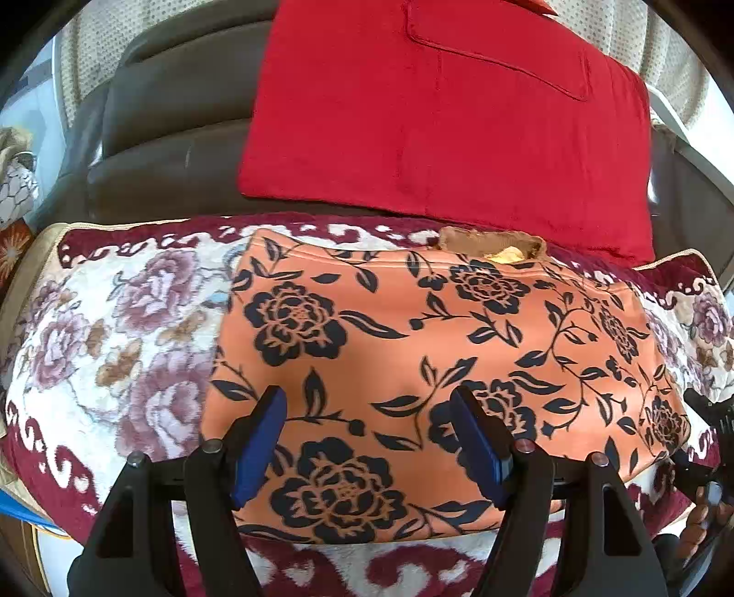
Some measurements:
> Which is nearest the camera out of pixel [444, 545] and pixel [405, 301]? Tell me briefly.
The closer one is pixel [444, 545].
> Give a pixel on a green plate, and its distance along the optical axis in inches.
No green plate in view, so I can't say.
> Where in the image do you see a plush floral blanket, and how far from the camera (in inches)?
[138, 331], 8.7 inches
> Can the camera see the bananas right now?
no
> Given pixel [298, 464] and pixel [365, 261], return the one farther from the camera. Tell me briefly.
Pixel [365, 261] is further away.
